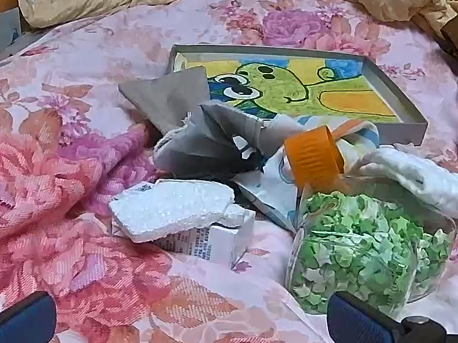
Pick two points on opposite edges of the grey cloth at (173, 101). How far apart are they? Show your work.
True span: about 8.4 cm
Edge pixels: (139, 109), (209, 94)
Span in pixels = sqrt((209 - 139)^2 + (109 - 94)^2) = 72 px
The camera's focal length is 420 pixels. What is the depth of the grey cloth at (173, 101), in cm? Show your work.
Depth = focal length * true span / span in pixels = 420 * 8.4 / 72 = 49.0 cm
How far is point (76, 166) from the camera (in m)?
0.37
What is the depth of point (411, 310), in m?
0.28
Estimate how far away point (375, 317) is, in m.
0.11
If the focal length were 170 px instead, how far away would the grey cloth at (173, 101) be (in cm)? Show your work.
Depth = focal length * true span / span in pixels = 170 * 8.4 / 72 = 19.8 cm
